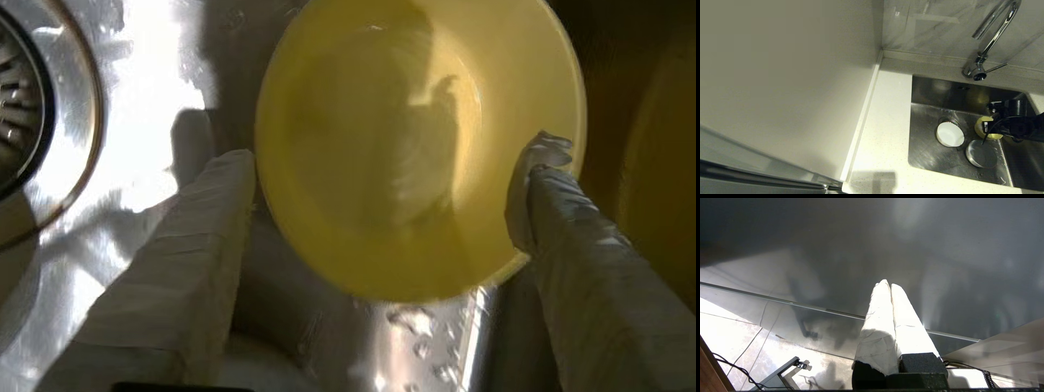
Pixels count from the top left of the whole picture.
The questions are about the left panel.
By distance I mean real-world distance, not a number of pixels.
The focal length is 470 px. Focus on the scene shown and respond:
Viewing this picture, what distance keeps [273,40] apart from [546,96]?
0.110 m

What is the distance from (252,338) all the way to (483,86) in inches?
5.59

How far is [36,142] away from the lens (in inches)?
6.97

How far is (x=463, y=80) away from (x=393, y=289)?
8.9 cm

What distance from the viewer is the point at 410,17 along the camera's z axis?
0.178m

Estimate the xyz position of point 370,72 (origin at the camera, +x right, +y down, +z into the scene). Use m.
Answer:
(0.009, -0.049, 0.186)

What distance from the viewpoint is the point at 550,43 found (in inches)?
6.64

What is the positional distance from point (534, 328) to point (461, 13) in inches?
6.04

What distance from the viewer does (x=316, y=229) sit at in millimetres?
182

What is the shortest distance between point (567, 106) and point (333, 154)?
9.0 cm

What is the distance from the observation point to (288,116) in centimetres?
18.1

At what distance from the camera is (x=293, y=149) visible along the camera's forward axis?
182 mm

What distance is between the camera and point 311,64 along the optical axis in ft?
0.588

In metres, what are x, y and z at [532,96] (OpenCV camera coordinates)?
(0.071, -0.038, 0.180)

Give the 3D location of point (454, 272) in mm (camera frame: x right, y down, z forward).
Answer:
(42, 30, 183)

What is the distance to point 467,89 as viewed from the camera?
19.3 centimetres

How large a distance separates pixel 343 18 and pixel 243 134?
62mm

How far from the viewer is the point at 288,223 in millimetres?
172
